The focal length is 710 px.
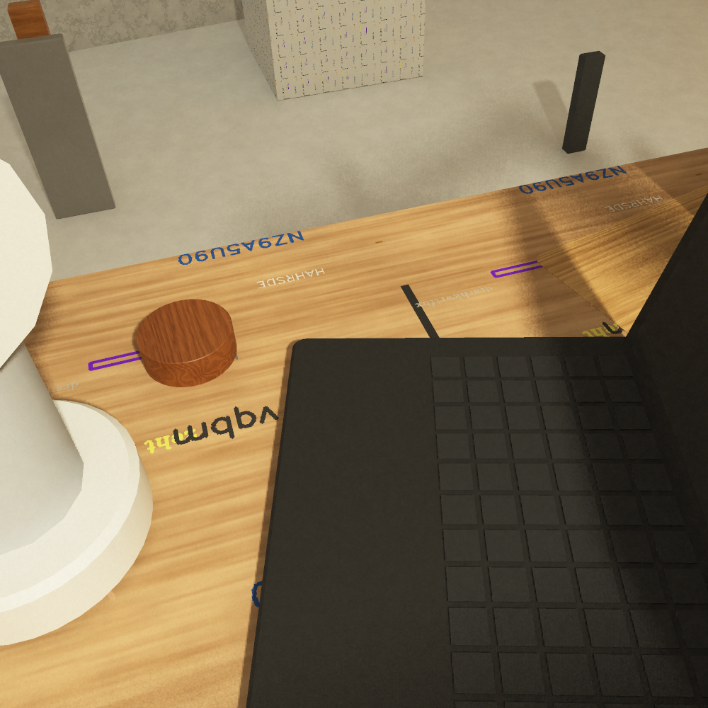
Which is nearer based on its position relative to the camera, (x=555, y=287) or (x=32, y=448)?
(x=32, y=448)

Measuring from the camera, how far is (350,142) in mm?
2242

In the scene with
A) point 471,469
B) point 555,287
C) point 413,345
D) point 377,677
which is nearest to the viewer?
point 377,677

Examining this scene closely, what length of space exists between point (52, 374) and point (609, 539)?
1.070ft

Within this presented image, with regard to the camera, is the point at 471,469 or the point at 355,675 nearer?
the point at 355,675

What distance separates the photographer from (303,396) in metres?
0.39

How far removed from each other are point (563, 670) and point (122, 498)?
202 mm

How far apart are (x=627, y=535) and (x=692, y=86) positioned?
2.56 metres

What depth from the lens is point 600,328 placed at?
1.452 ft

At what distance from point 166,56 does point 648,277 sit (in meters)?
2.73

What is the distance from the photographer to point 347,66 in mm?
2460

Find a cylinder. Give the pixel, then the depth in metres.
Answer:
(187, 343), 0.416 metres

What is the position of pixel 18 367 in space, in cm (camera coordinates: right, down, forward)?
(-12.8, 0.5, 27.0)

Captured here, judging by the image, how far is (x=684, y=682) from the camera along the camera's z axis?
10.94 inches

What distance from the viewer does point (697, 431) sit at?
33.6 centimetres

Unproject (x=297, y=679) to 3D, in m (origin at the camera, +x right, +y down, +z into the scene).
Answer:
(-0.023, 0.130, 0.285)

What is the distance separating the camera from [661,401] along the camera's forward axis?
372mm

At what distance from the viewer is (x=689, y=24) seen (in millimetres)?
2838
